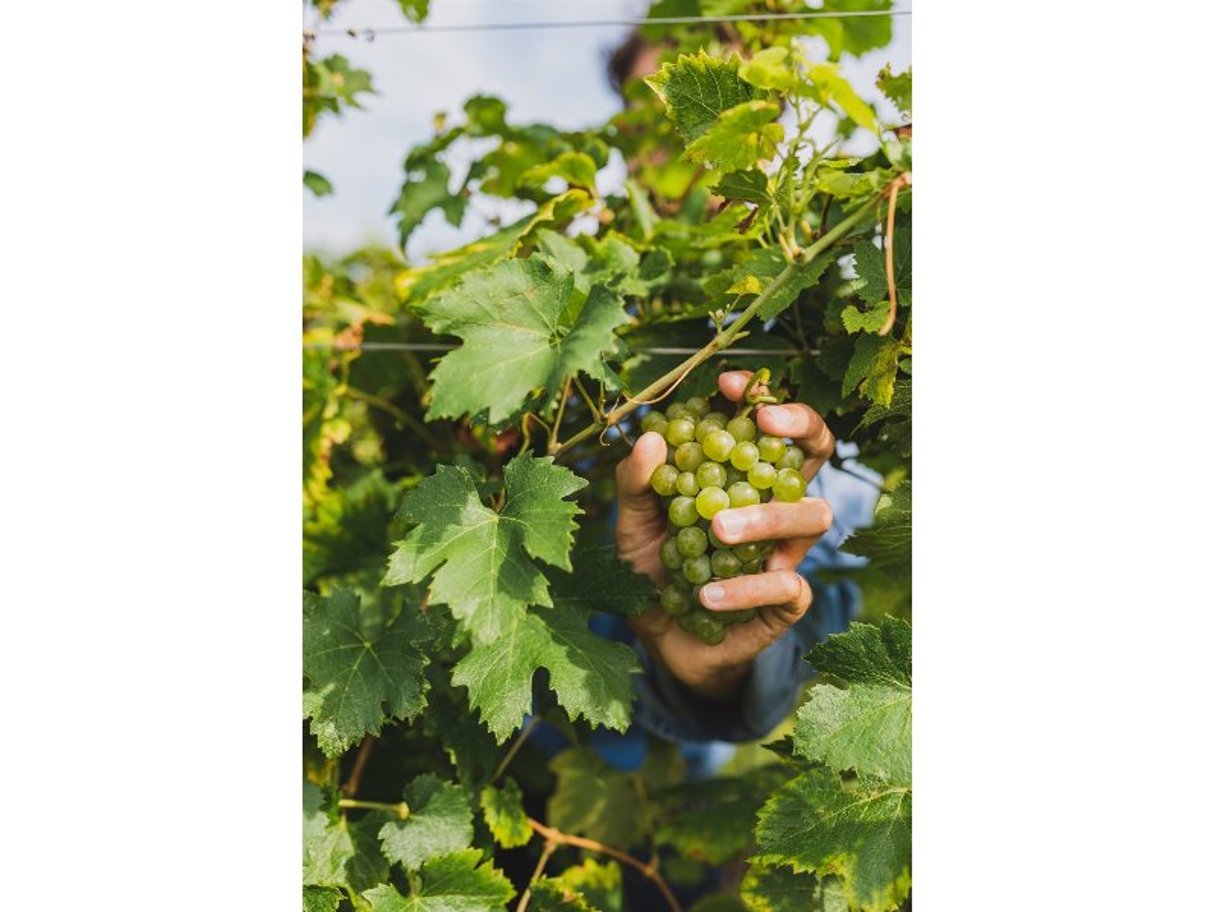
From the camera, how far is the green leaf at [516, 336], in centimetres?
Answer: 63.3 centimetres, roughly.
